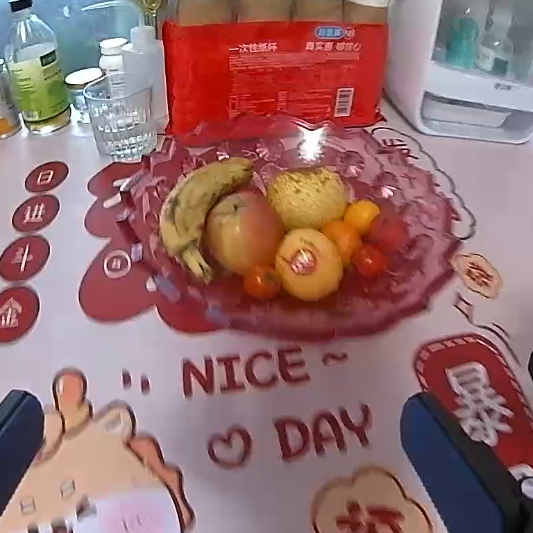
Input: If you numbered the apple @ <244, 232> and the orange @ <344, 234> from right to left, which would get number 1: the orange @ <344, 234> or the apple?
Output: The orange
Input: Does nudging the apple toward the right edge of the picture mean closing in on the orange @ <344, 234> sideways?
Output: Yes
